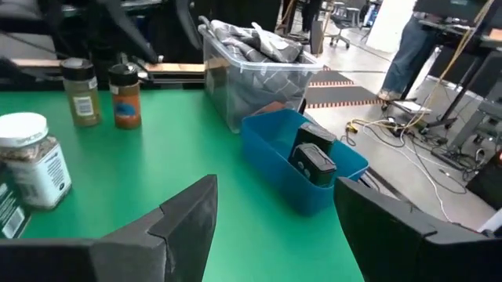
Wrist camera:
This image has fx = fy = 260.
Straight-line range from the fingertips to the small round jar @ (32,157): 27.7 centimeters.
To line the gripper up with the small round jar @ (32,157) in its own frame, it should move 23.6 centimeters to the left and 4.8 centimeters down.
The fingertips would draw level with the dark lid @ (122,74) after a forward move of 31.7 centimeters.
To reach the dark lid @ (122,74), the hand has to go left.
